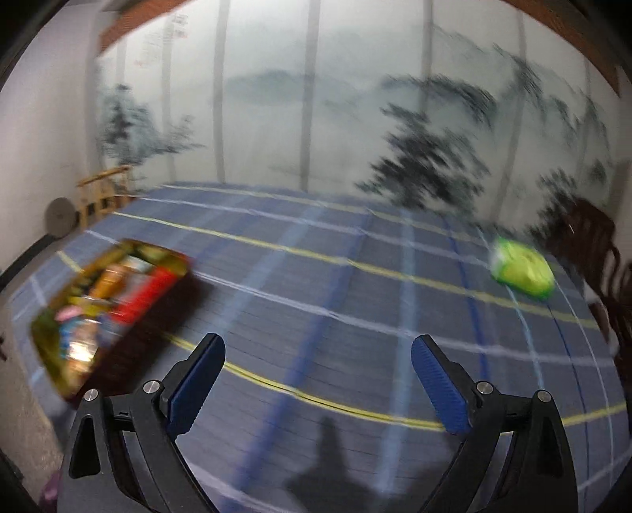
(1) In this picture, how far from the camera is the green pack at <521, 272>? No need to be exact.
Solution: Depth: 13 inches.
(2) Check whether the point at <156, 139> lies at a greater depth than the point at <141, 334>. True or false?
Solution: True
(3) how far away is the point at <153, 378> from the camera in this shot
No need to be exact.
Solution: About 7 inches.
(4) From the camera's point of view, is the point at <269, 287> more than 7.6 inches away? True or false?
Solution: True
